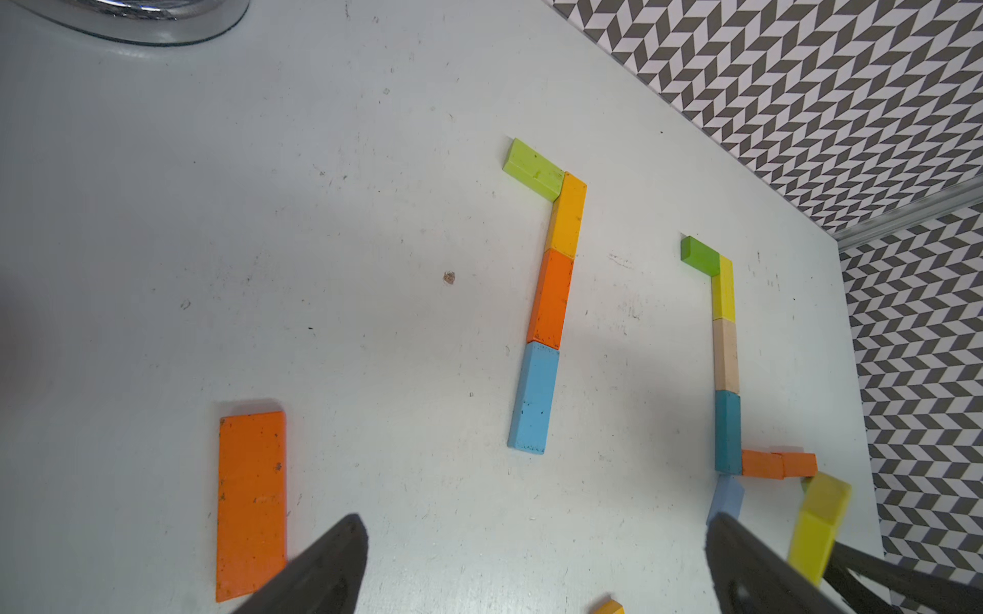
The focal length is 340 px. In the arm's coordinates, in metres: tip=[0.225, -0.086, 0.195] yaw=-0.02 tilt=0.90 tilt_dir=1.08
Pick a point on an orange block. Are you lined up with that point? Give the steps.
Orange block: pixel (250, 436)
Going straight down, the gripper lands at: (393, 472)
Gap right in the picture ≈ -0.084 m
Gap up in the picture ≈ 0.023 m
Picture right, in the arm's axes = (cos(yaw), sin(yaw)) = (cos(-0.02), sin(-0.02)) = (1.000, -0.020)
Picture up, in the arm's axes = (-sin(yaw), cos(yaw)) = (0.020, 1.000)
Move = gap right × picture right + gap up × picture up = -0.084 × (1.000, -0.020) + 0.023 × (0.020, 1.000) = (-0.084, 0.025) m
New position = tip + move = (0.225, -0.086) + (-0.084, 0.025) = (0.141, -0.061) m
Distance to move = √((-0.084)² + 0.025²) = 0.088 m
Lined up (within 0.02 m)? 0.088 ≥ 0.02, so no
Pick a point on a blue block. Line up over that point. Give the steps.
Blue block: pixel (540, 361)
Going straight down, the gripper lands at: (393, 472)
Gap right in the picture ≈ 0.114 m
Gap up in the picture ≈ 0.083 m
Picture right, in the arm's axes = (cos(yaw), sin(yaw)) = (cos(-0.02), sin(-0.02)) = (1.000, -0.020)
Picture up, in the arm's axes = (-sin(yaw), cos(yaw)) = (0.020, 1.000)
Move = gap right × picture right + gap up × picture up = 0.114 × (1.000, -0.020) + 0.083 × (0.020, 1.000) = (0.116, 0.081) m
New position = tip + move = (0.225, -0.086) + (0.116, 0.081) = (0.341, -0.005) m
Distance to move = √(0.116² + 0.081²) = 0.141 m
Lined up to begin with (within 0.02 m)? 0.141 ≥ 0.02, so no
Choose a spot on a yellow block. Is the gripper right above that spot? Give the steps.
Yellow block: pixel (568, 205)
Going straight down, the gripper lands at: (393, 472)
Gap right in the picture ≈ 0.148 m
Gap up in the picture ≈ 0.241 m
Picture right, in the arm's axes = (cos(yaw), sin(yaw)) = (cos(-0.02), sin(-0.02)) = (1.000, -0.020)
Picture up, in the arm's axes = (-sin(yaw), cos(yaw)) = (0.020, 1.000)
Move = gap right × picture right + gap up × picture up = 0.148 × (1.000, -0.020) + 0.241 × (0.020, 1.000) = (0.153, 0.238) m
New position = tip + move = (0.225, -0.086) + (0.153, 0.238) = (0.378, 0.152) m
Distance to move = √(0.153² + 0.238²) = 0.283 m
Lined up (within 0.02 m)? 0.283 ≥ 0.02, so no
